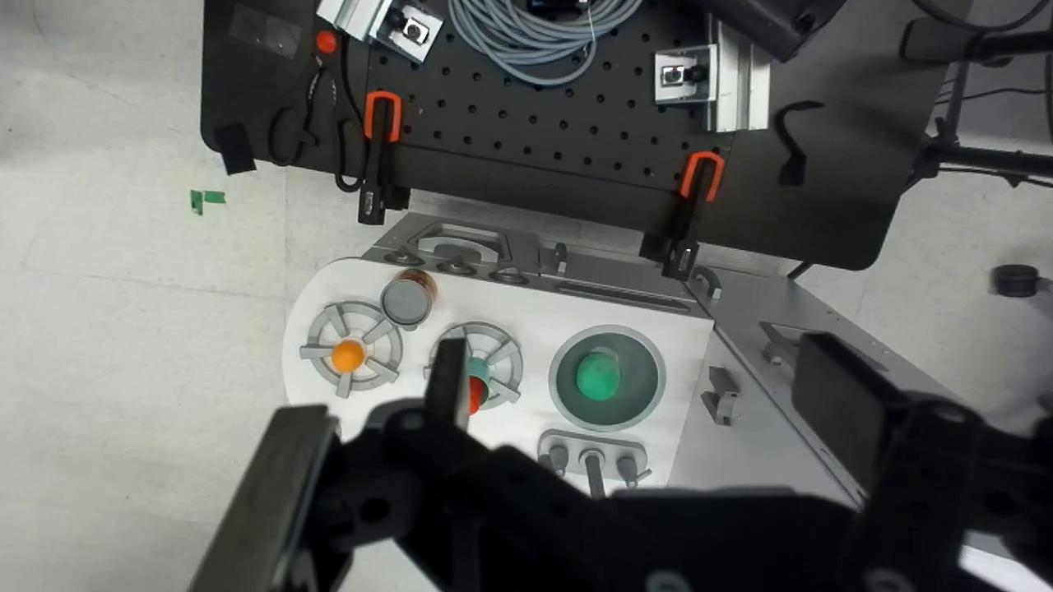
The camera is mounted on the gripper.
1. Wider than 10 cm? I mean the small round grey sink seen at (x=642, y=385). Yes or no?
yes
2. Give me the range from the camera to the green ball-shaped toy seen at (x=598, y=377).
85 cm
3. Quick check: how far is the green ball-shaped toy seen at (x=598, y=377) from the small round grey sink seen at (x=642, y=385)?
6 cm
